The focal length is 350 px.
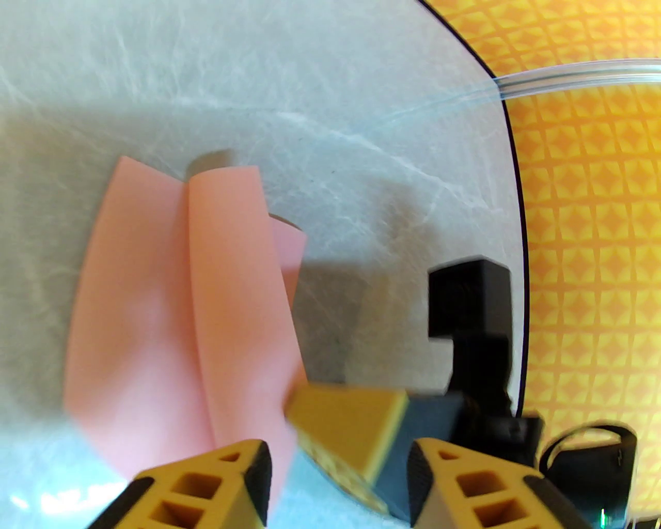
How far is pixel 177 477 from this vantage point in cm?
6.4

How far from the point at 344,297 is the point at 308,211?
5.2cm

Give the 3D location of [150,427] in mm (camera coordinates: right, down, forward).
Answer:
(-72, 60, 115)

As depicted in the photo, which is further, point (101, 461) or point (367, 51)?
point (367, 51)

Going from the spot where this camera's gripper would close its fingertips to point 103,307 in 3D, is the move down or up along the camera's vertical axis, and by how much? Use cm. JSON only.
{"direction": "up", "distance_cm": 3.5}

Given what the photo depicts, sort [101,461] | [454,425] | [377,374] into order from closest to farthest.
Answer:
1. [101,461]
2. [454,425]
3. [377,374]

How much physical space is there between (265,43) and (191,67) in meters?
0.051

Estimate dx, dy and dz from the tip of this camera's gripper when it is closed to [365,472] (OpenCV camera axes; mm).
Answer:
(17, 18, 9)

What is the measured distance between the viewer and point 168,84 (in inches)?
4.70

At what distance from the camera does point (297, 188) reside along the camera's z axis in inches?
6.77

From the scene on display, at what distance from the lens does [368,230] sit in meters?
0.211

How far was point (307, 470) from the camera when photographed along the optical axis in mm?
173

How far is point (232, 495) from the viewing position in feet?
0.197

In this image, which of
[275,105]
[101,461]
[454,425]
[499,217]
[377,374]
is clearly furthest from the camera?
[499,217]

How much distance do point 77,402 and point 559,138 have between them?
703 mm

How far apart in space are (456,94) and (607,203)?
1.170ft

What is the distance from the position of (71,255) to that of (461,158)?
33.8 centimetres

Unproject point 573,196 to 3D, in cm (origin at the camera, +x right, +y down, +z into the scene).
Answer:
(42.7, -14.3, 47.7)

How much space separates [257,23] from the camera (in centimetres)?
15.0

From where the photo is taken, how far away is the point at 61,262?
94 mm

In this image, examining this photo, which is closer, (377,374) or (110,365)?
(110,365)

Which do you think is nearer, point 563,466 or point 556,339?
point 563,466

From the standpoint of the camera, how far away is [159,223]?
0.122 meters

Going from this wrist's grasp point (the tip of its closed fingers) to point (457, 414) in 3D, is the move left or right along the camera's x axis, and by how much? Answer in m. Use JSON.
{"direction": "right", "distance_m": 0.059}

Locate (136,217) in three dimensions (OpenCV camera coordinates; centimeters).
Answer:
(-7.3, -2.3, 11.5)

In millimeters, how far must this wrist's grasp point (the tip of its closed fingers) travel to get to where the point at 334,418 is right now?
22
